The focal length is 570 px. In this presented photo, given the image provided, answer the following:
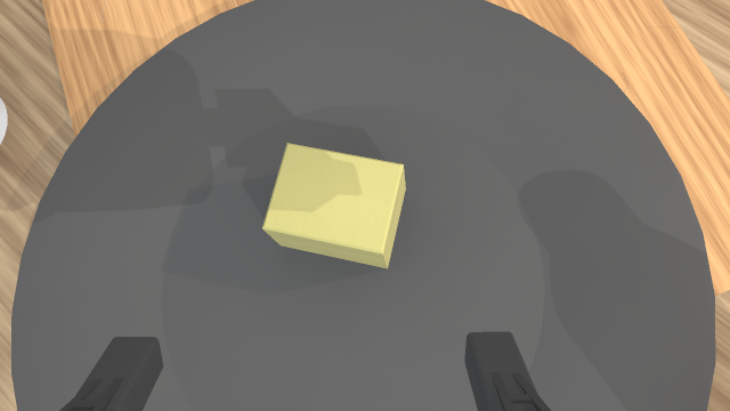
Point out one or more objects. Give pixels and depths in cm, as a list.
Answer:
- block (337,204): 19.7 cm
- plate (475,247): 21.7 cm

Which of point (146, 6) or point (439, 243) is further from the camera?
point (146, 6)

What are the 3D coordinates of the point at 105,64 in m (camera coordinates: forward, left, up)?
(0.263, 0.120, 0.065)

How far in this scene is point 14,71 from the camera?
0.268 metres

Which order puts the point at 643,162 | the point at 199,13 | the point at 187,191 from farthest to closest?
the point at 199,13, the point at 187,191, the point at 643,162

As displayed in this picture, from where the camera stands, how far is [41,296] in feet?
0.717

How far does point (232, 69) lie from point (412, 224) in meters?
0.102

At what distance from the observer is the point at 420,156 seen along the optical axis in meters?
0.230

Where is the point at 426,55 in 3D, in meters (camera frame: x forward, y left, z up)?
(0.235, -0.025, 0.062)

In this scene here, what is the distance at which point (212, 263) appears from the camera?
22.5cm

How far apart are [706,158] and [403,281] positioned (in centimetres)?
12.9

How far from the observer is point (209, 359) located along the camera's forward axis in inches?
8.44

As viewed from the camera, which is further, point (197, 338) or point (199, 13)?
point (199, 13)

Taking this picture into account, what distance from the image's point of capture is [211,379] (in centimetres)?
21.2

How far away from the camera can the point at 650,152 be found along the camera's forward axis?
21.0 centimetres

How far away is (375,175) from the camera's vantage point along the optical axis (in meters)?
0.199

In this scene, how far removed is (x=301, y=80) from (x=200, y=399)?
133 millimetres

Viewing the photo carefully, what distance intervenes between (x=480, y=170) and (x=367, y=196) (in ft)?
0.179
